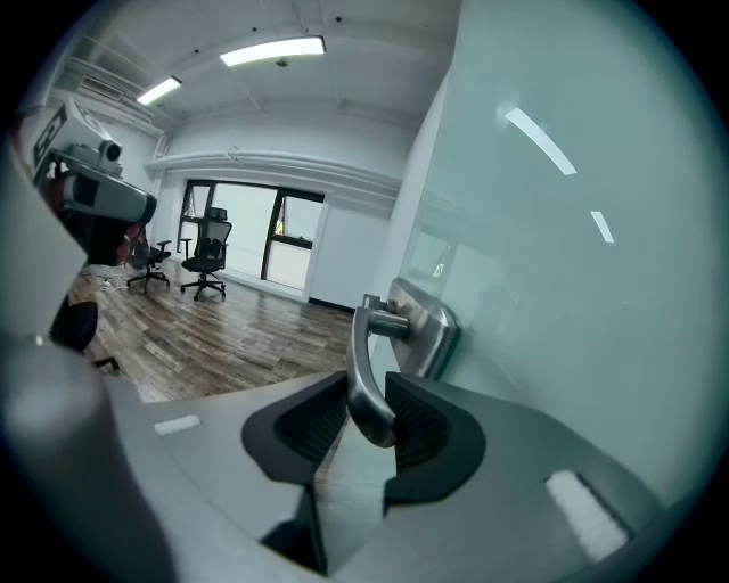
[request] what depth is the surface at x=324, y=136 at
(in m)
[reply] 2.05
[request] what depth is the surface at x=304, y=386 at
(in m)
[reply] 0.08
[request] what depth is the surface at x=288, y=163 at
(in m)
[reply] 1.99
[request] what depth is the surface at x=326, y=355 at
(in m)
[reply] 1.67
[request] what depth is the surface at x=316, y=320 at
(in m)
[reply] 2.34
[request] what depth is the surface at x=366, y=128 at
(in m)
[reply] 2.00
